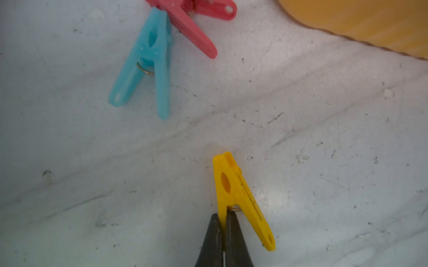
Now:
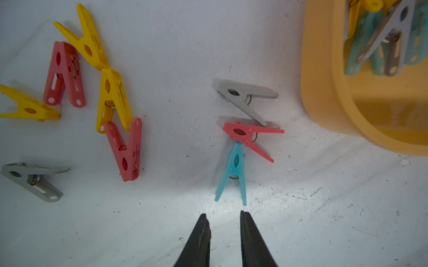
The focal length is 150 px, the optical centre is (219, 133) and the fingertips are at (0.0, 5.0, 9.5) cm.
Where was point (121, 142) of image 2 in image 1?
out of view
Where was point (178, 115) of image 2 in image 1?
out of view
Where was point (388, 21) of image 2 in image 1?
out of view
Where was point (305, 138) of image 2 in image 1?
[267, 37]
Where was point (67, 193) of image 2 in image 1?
out of view
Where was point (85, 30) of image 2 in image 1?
out of view
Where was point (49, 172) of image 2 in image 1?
out of view
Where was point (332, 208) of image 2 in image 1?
[296, 144]
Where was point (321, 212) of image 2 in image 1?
[280, 149]
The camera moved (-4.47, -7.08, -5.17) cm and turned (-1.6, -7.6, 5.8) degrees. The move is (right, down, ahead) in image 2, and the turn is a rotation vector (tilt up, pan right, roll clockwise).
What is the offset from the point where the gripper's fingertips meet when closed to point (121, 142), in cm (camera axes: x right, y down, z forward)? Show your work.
Match in image 1: out of view, so can't triangulate
Estimated depth: about 14.0 cm
Right of the camera = (x - centre x) * depth / focal length = (121 - 219) * 14.0 / 150 = -9.1 cm
Down from the camera = (y - centre y) * depth / focal length = (142 - 133) * 14.0 / 150 = 0.8 cm
Offset = (right, down, depth) - fingertips = (-9.1, 0.8, 14.0) - (0.0, 5.0, 9.5) = (-9.1, -4.2, 4.5) cm
Is that point where the fingertips would close? no
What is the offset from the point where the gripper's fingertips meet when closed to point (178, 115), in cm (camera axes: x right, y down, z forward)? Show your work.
Match in image 1: out of view, so can't triangulate
Estimated depth: about 14.5 cm
Right of the camera = (x - centre x) * depth / focal length = (178 - 219) * 14.5 / 150 = -4.0 cm
Down from the camera = (y - centre y) * depth / focal length = (115 - 133) * 14.5 / 150 = -1.7 cm
Offset = (right, down, depth) - fingertips = (-4.0, -1.7, 14.5) - (0.0, 5.0, 9.5) = (-4.0, -6.7, 5.0) cm
Is that point where the fingertips would close? no
